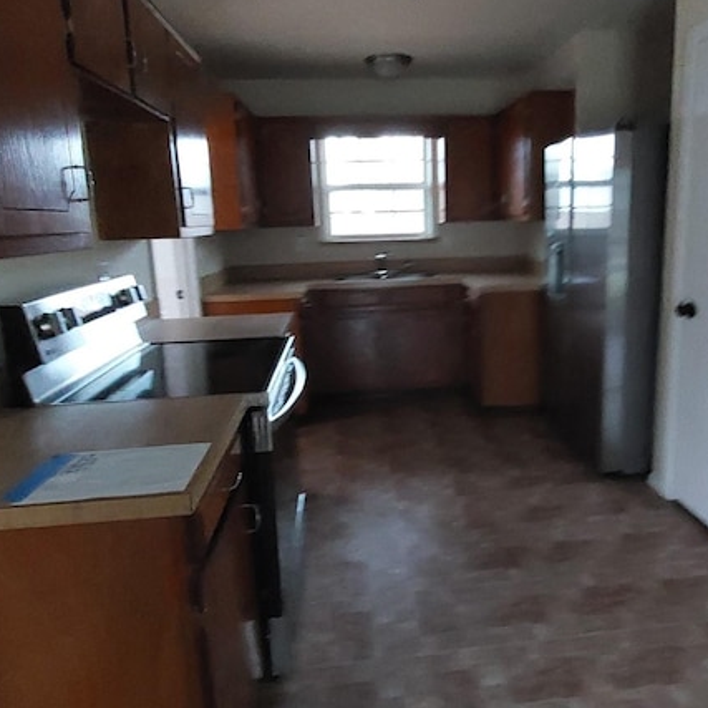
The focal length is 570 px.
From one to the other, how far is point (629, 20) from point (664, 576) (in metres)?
2.91

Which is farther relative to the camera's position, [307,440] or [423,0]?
[307,440]

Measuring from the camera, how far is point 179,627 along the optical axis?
113cm

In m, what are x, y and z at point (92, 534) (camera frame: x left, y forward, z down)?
(0.46, 1.08, 0.32)

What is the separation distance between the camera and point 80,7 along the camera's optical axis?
1.54 m

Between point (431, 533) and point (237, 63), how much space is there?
320cm

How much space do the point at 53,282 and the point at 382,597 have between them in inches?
62.8

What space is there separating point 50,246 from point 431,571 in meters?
1.74

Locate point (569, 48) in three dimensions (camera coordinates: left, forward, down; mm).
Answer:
(-1370, 3356, -1937)

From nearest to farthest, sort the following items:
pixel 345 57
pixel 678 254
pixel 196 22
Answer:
pixel 678 254, pixel 196 22, pixel 345 57

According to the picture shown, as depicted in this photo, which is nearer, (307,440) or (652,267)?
(652,267)

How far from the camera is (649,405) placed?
2757 millimetres

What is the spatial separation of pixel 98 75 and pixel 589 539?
2.44 metres

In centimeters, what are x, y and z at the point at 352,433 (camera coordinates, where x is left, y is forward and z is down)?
(0, 371, 50)

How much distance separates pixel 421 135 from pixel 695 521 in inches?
122

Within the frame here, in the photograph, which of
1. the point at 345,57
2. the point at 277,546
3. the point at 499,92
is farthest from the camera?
the point at 499,92

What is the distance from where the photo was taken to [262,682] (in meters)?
1.80

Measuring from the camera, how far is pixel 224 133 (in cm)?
348

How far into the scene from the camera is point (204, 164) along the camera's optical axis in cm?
276

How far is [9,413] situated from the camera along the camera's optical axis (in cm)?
160

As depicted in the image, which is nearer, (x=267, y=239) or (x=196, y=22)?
(x=196, y=22)

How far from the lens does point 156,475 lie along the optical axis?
114cm

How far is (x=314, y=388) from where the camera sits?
13.9 feet
